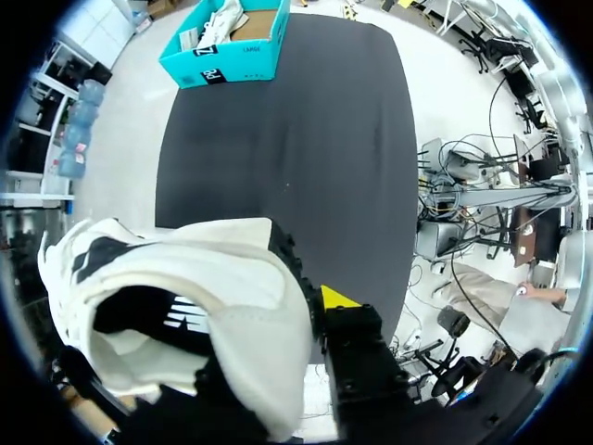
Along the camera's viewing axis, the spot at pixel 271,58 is 13.1 inches out.
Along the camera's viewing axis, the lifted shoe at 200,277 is 2.6 inches out.
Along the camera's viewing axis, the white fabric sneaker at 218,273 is 2.8 inches out.
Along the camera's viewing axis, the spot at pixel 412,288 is 50.3 inches out.
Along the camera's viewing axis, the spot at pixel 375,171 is 17.8 inches out.
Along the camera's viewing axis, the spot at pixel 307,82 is 16.9 inches out.
